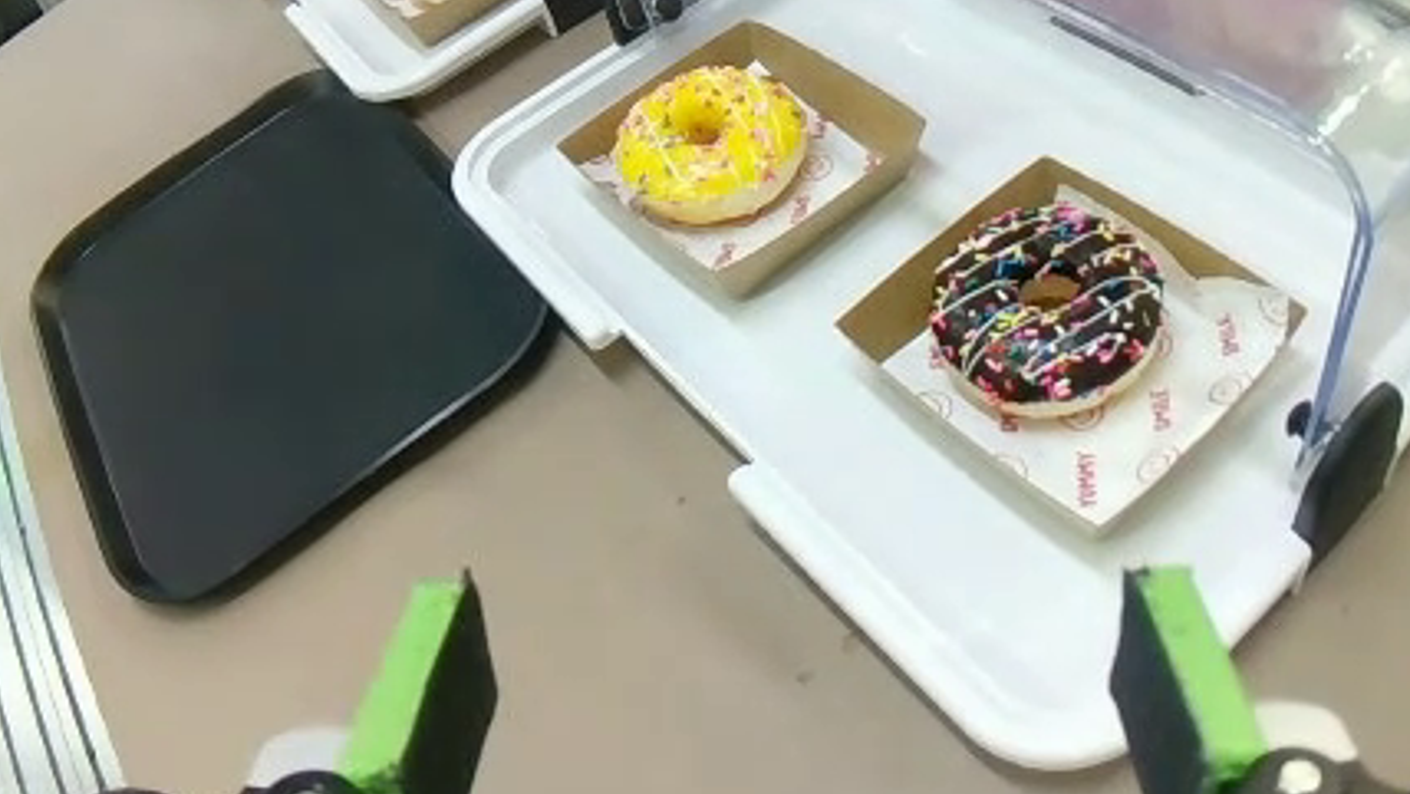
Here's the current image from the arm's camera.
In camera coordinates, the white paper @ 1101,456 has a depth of 43.2 cm.
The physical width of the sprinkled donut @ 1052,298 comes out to 8.8 cm.
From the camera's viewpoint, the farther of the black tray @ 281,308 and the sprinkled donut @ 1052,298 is the black tray.
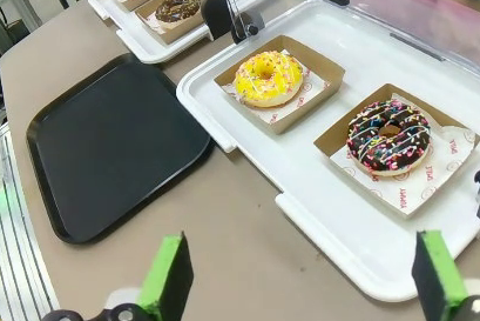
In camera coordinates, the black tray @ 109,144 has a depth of 60.1 cm.
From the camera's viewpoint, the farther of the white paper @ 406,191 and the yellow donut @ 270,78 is the yellow donut.
